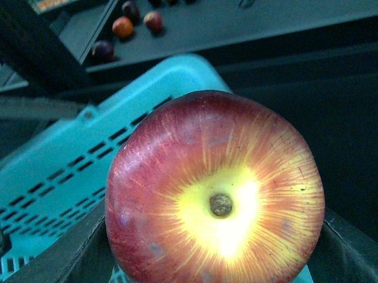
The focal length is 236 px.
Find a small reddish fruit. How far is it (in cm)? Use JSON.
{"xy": [154, 20], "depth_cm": 90.2}
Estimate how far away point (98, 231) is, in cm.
6.8
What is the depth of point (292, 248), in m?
0.06
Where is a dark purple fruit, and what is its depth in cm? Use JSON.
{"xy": [101, 49], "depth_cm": 88.2}
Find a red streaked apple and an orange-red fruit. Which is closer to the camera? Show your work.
Red streaked apple: pixel (215, 195), depth: about 6.6 cm
Orange-red fruit: pixel (122, 26), depth: about 95.7 cm
Comparison: 6.6 < 95.7
Answer: red streaked apple
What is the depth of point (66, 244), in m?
0.06
